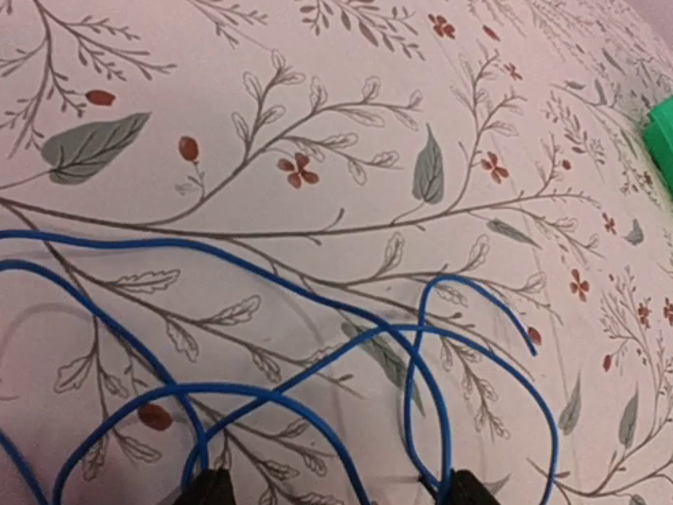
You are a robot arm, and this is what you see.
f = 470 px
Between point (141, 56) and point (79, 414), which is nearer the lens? point (79, 414)
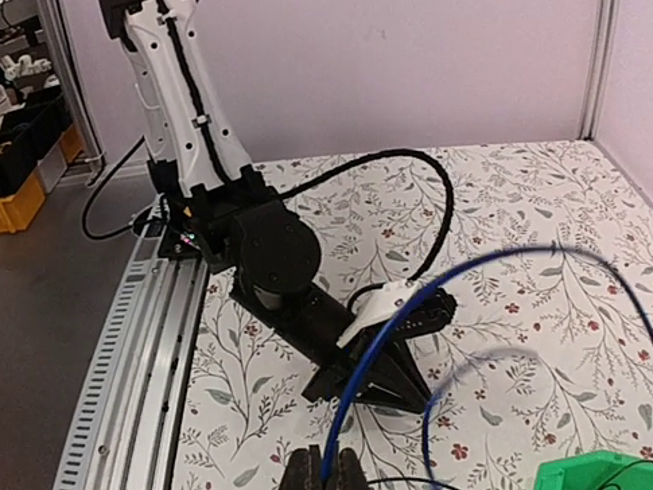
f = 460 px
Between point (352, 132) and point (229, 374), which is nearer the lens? point (229, 374)
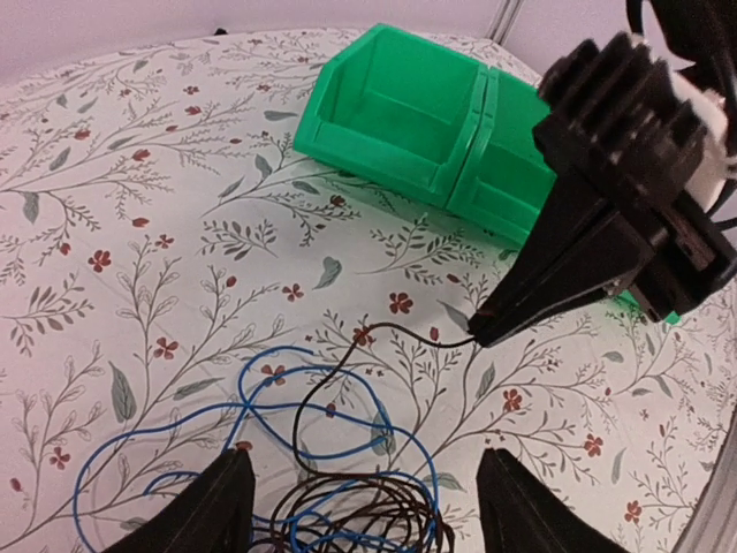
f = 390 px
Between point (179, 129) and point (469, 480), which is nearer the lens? point (469, 480)
